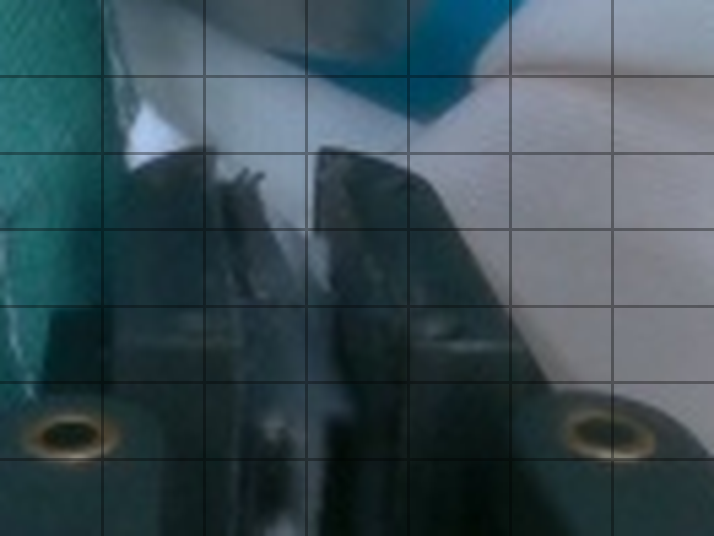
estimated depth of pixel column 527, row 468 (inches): 2.8
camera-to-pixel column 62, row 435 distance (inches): 2.8
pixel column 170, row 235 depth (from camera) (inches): 3.5
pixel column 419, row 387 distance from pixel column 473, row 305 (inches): 0.3
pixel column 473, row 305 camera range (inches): 3.2
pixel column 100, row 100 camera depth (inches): 4.1
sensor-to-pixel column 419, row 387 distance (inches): 3.1
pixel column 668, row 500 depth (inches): 2.7
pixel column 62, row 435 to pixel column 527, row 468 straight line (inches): 1.1
